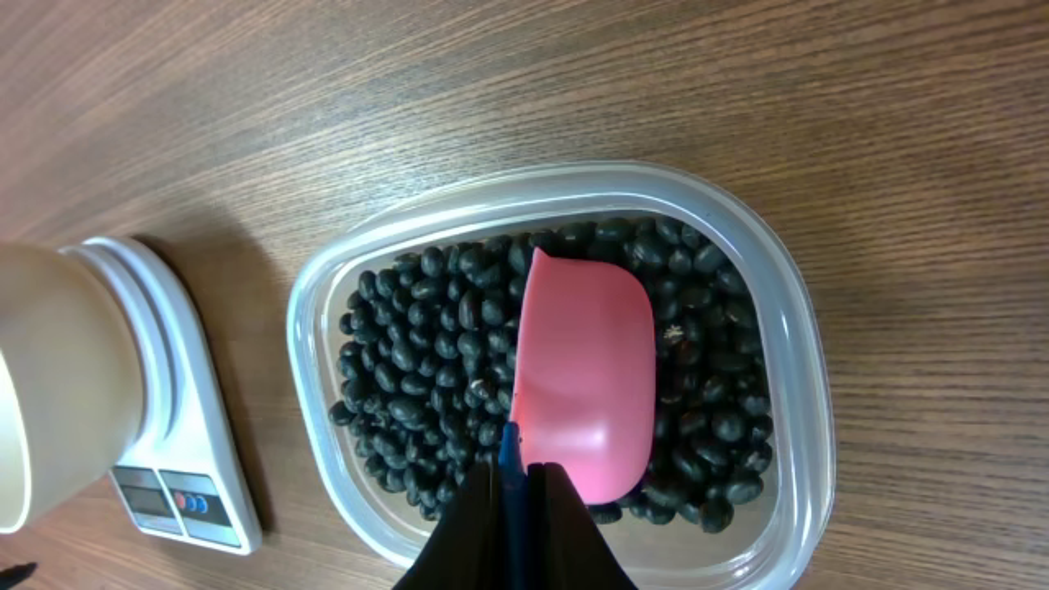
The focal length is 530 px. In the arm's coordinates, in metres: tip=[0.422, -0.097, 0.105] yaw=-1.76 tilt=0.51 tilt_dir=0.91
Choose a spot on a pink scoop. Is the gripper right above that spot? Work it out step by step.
Pink scoop: pixel (584, 379)
Going straight down, the gripper lands at: (601, 397)
Offset right in the picture ≈ -0.005 m
Offset up in the picture ≈ 0.003 m
Picture right, in the arm's axes = (cos(yaw), sin(yaw)) = (cos(-1.76), sin(-1.76)) = (-0.188, -0.982)
Picture up, in the arm's axes = (-sin(yaw), cos(yaw)) = (0.982, -0.188)
Move = offset right × picture right + offset up × picture up = -0.005 × (-0.188, -0.982) + 0.003 × (0.982, -0.188) = (0.004, 0.004) m
Goal = tip + move = (0.422, -0.097) + (0.004, 0.004) = (0.426, -0.093) m
Distance to move = √(0.004² + 0.004²) = 0.006 m
Lined up (within 0.02 m)? 0.006 < 0.02, so yes
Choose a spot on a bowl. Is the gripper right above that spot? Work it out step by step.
Bowl: pixel (536, 197)
Going straight down, the gripper lands at: (601, 397)
Offset right in the picture ≈ -0.018 m
Offset up in the picture ≈ 0.050 m
Picture right, in the arm's axes = (cos(yaw), sin(yaw)) = (cos(-1.76), sin(-1.76)) = (-0.188, -0.982)
Picture up, in the arm's axes = (-sin(yaw), cos(yaw)) = (0.982, -0.188)
Move = offset right × picture right + offset up × picture up = -0.018 × (-0.188, -0.982) + 0.050 × (0.982, -0.188) = (0.052, 0.008) m
Goal = tip + move = (0.422, -0.097) + (0.052, 0.008) = (0.474, -0.089) m
Distance to move = √(0.052² + 0.008²) = 0.053 m
Lined up (within 0.02 m)? 0.053 ≥ 0.02, so no
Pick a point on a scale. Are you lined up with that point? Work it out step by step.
Scale: pixel (176, 476)
Going straight down, the gripper lands at: (601, 397)
Offset right in the picture ≈ -0.310 m
Offset up in the picture ≈ -0.139 m
Picture right, in the arm's axes = (cos(yaw), sin(yaw)) = (cos(-1.76), sin(-1.76)) = (-0.188, -0.982)
Picture up, in the arm's axes = (-sin(yaw), cos(yaw)) = (0.982, -0.188)
Move = offset right × picture right + offset up × picture up = -0.310 × (-0.188, -0.982) + (-0.139) × (0.982, -0.188) = (-0.078, 0.331) m
Goal = tip + move = (0.422, -0.097) + (-0.078, 0.331) = (0.344, 0.234) m
Distance to move = √((-0.078)² + 0.331²) = 0.340 m
Lined up (within 0.02 m)? 0.340 ≥ 0.02, so no
